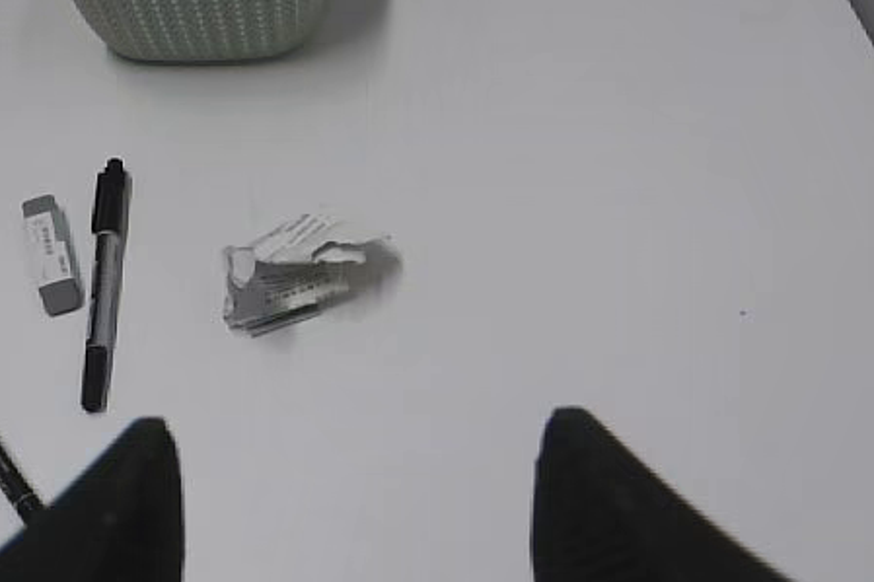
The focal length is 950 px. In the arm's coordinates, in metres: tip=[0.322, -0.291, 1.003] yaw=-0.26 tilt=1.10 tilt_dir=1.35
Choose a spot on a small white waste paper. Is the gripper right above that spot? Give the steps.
Small white waste paper: pixel (302, 265)
Where the gripper would land: below the picture
Gap right in the picture ≈ -0.037 m
Gap up in the picture ≈ 0.205 m
Picture right, in the arm's axes = (cos(yaw), sin(yaw)) = (cos(-0.26), sin(-0.26)) = (0.966, -0.257)
Picture up, in the arm's axes = (-sin(yaw), cos(yaw)) = (0.257, 0.966)
Move = gap right · picture right + gap up · picture up = -0.037 · (0.966, -0.257) + 0.205 · (0.257, 0.966) = (0.017, 0.208) m
Goal = tip + move = (0.322, -0.291) + (0.017, 0.208) = (0.339, -0.083) m
Length of the move = √(0.017² + 0.208²) = 0.209 m
Lined up (within 0.02 m)? 0.209 ≥ 0.02, so no
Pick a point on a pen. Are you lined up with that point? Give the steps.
Pen: pixel (113, 191)
Where the gripper would land: below the picture
Gap right in the picture ≈ -0.128 m
Gap up in the picture ≈ 0.264 m
Picture right, in the arm's axes = (cos(yaw), sin(yaw)) = (cos(-0.26), sin(-0.26)) = (0.966, -0.257)
Picture up, in the arm's axes = (-sin(yaw), cos(yaw)) = (0.257, 0.966)
Move = gap right · picture right + gap up · picture up = -0.128 · (0.966, -0.257) + 0.264 · (0.257, 0.966) = (-0.056, 0.288) m
Goal = tip + move = (0.322, -0.291) + (-0.056, 0.288) = (0.266, -0.003) m
Length of the move = √((-0.056)² + 0.288²) = 0.293 m
Lined up (within 0.02 m)? 0.293 ≥ 0.02, so no
